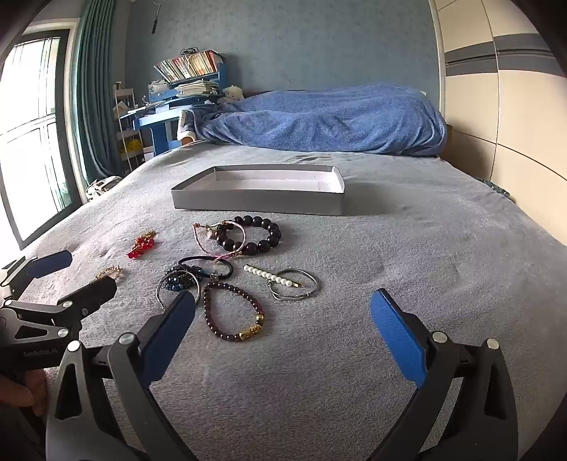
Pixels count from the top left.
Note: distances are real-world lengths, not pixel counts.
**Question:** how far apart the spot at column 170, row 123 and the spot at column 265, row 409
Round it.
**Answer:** 233 centimetres

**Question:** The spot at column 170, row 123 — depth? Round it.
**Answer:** 178 centimetres

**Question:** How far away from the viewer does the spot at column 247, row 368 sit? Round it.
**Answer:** 13 centimetres

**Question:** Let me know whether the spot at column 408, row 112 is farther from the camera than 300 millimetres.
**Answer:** Yep

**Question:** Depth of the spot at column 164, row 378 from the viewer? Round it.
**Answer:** 11 centimetres

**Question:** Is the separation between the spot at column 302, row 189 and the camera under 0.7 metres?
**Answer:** Yep

